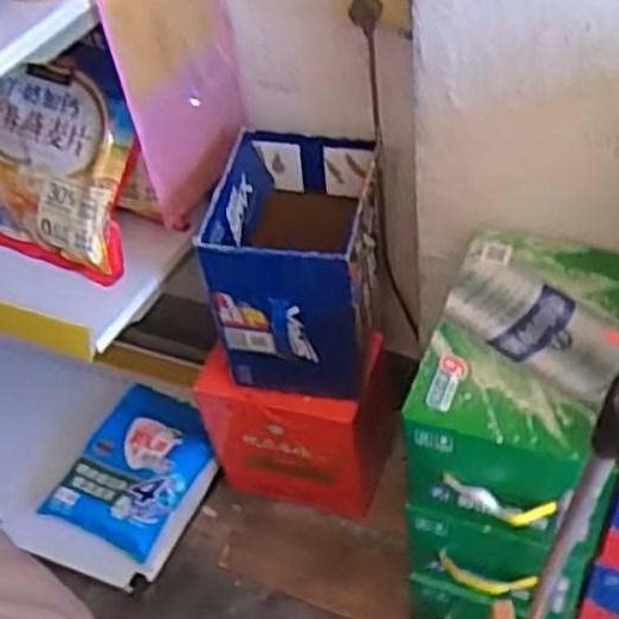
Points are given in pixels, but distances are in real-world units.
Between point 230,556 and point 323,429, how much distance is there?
310 millimetres

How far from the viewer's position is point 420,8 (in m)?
0.85

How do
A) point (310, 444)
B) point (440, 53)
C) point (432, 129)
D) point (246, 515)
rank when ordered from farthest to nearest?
point (246, 515)
point (310, 444)
point (432, 129)
point (440, 53)

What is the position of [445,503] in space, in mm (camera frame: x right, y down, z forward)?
(149, 212, 902)

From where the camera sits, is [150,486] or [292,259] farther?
[150,486]

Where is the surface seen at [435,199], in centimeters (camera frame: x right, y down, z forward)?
(15.3, -13.3, 102.4)

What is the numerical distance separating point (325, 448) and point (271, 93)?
1.611 ft

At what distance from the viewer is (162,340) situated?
162.0cm

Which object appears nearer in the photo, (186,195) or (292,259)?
(292,259)

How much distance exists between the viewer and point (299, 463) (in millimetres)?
1247

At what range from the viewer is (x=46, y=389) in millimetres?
1493

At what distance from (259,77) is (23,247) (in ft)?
1.25

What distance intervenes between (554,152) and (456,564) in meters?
0.49

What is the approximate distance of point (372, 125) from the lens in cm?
107.1

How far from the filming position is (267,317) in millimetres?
1033

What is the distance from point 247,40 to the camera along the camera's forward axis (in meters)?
1.09

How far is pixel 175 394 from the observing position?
1.47m

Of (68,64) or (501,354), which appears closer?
(501,354)

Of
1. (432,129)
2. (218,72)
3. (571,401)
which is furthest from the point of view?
(218,72)

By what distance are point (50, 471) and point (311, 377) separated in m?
0.51

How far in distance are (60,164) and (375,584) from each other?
73.2cm

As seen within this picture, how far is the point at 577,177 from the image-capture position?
2.828ft

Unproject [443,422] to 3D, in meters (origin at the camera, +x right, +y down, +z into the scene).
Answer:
(0.129, 0.108, 0.798)
